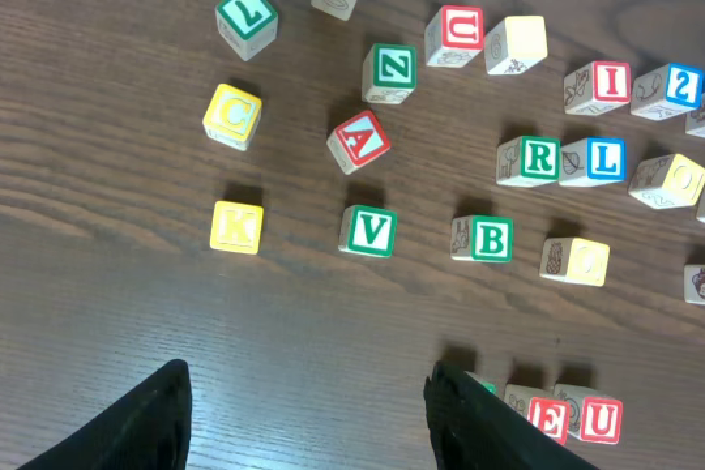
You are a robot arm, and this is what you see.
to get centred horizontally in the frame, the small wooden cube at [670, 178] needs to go left.
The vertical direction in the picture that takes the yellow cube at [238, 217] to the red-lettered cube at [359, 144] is up.
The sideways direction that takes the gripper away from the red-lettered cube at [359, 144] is left.
